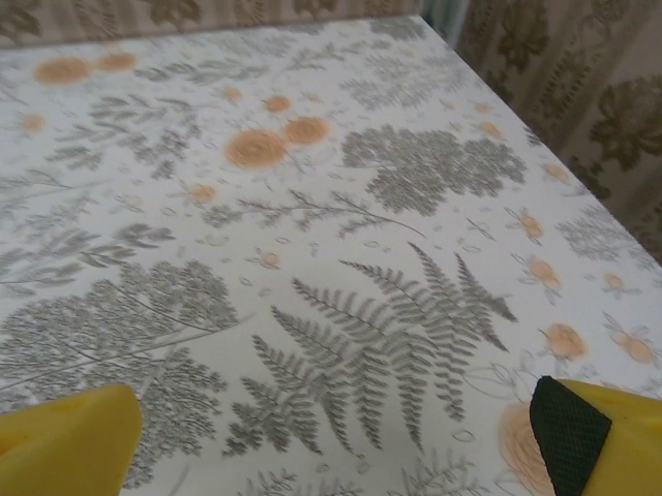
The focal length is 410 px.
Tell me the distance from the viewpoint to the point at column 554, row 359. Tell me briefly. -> About 20.1 cm.
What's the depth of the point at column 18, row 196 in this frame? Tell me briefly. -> Depth: 23.8 cm.
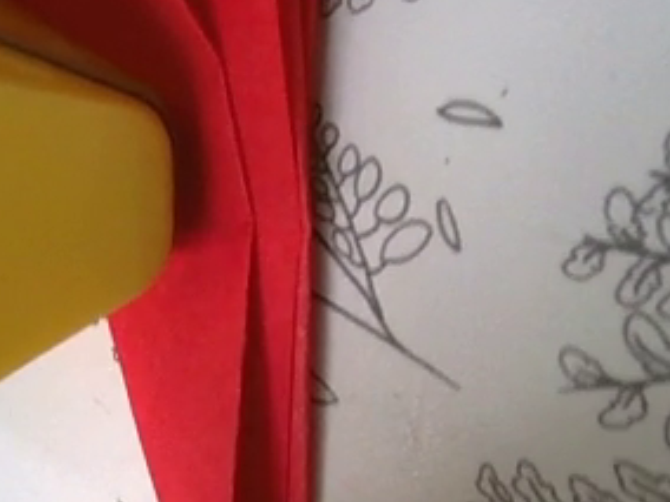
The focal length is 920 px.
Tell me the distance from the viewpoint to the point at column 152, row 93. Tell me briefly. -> About 8.1 cm.
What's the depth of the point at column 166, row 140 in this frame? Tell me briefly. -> Depth: 7.7 cm.
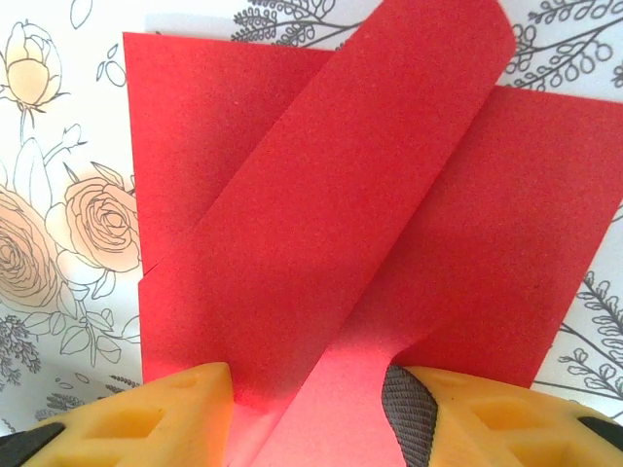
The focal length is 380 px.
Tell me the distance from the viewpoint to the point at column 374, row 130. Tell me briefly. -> About 6.9 cm.
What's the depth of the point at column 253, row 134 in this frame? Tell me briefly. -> Depth: 7.7 cm.
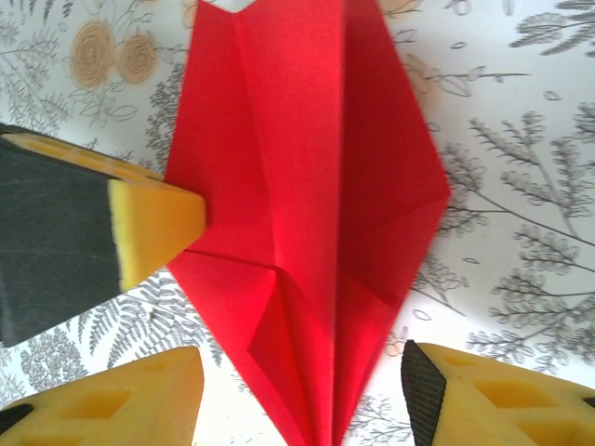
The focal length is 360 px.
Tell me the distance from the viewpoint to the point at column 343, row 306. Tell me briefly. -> About 13.4 cm.
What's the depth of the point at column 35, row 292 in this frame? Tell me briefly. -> Depth: 10.0 cm.
